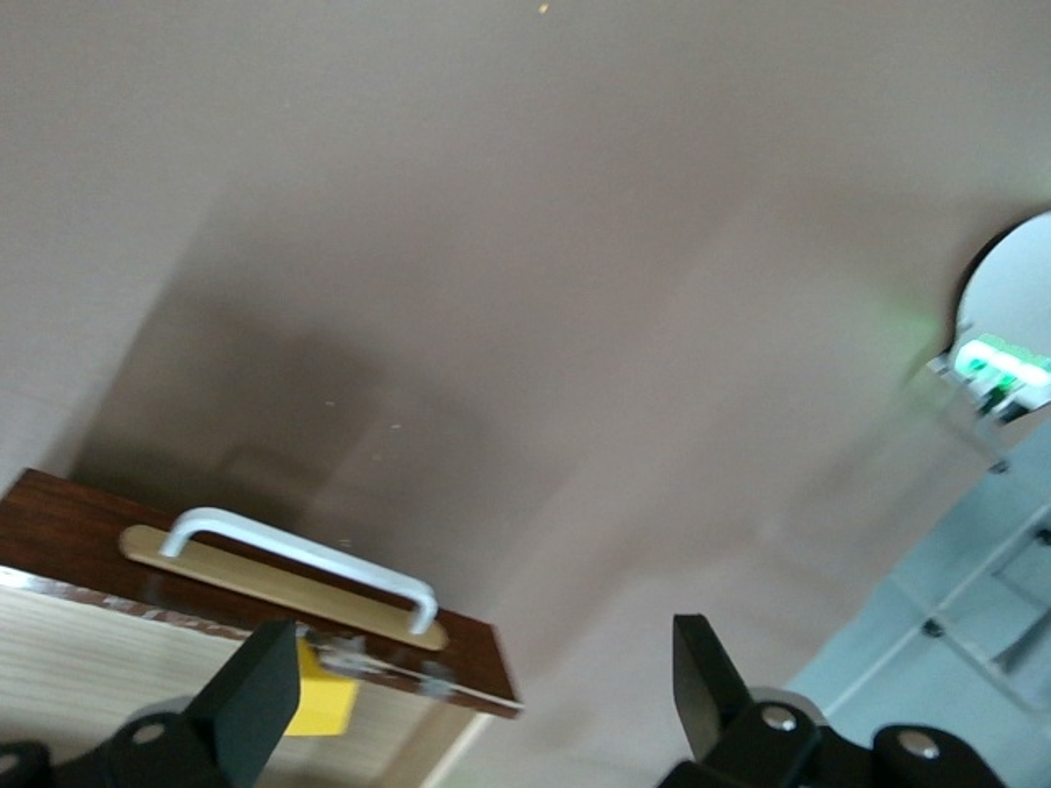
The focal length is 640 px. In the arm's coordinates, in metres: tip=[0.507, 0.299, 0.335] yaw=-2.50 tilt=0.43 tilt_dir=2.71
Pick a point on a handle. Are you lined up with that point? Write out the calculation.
Handle: pixel (304, 563)
Spot straight below the gripper: (406, 264)
Offset right in the picture ≈ -0.089 m
Offset up in the picture ≈ -0.156 m
Picture right, in the arm's axes = (cos(yaw), sin(yaw)) = (cos(-2.50), sin(-2.50)) = (-0.801, -0.598)
Picture up, in the arm's axes = (-sin(yaw), cos(yaw)) = (0.598, -0.801)
Move = offset right × picture right + offset up × picture up = -0.089 × (-0.801, -0.598) + (-0.156) × (0.598, -0.801) = (-0.022, 0.178) m
Target = tip + move = (0.507, 0.299) + (-0.022, 0.178) = (0.485, 0.477) m
Length of the move = √((-0.022)² + 0.178²) = 0.179 m
Lined up (within 0.02 m)? 0.179 ≥ 0.02, so no
